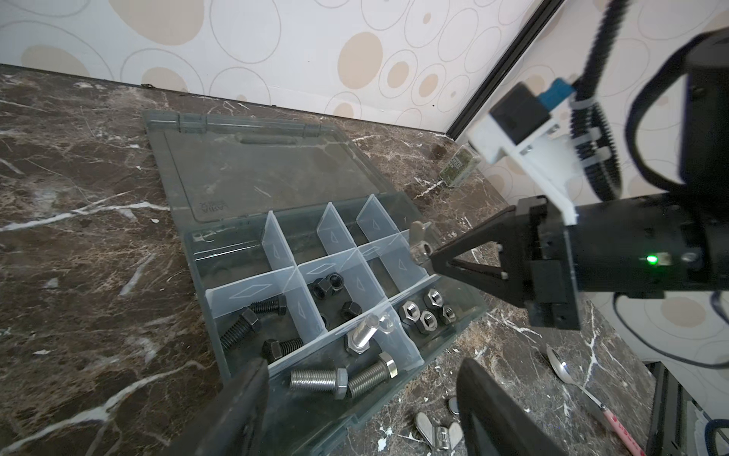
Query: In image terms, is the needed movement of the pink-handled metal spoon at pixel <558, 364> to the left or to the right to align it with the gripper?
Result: Left
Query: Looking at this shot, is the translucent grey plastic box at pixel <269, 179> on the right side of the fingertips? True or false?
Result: False
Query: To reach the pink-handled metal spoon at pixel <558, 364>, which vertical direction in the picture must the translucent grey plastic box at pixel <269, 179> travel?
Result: Down
